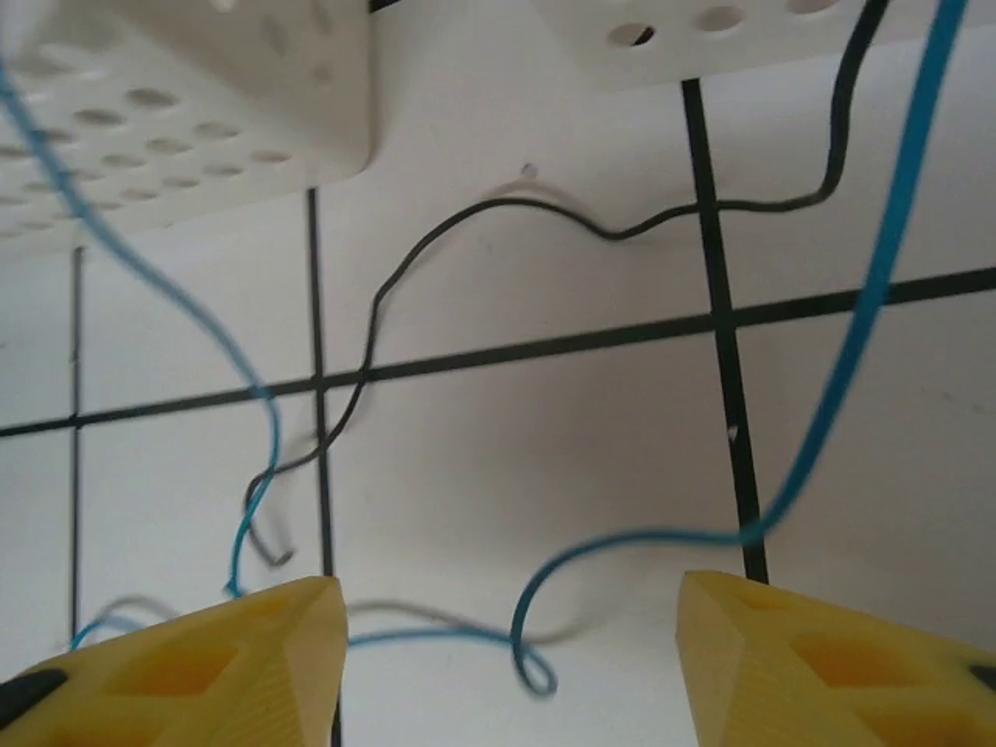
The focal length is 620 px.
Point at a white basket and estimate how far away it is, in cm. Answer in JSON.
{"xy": [184, 108], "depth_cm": 11.3}
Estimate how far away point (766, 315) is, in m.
0.118
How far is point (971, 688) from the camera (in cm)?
5.9
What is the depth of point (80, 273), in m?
0.204
